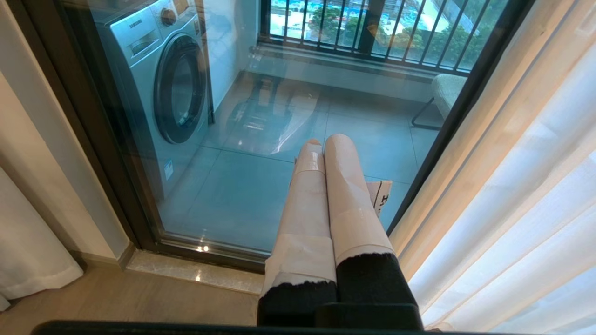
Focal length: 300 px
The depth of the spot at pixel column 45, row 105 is 74.3 centimetres.
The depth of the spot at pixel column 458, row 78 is 63.3 centimetres.
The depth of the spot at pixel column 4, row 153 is 80.5 centimetres.
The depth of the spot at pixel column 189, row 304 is 116.1 centimetres.
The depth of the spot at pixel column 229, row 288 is 122.4 centimetres.
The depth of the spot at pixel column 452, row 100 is 66.7 centimetres.
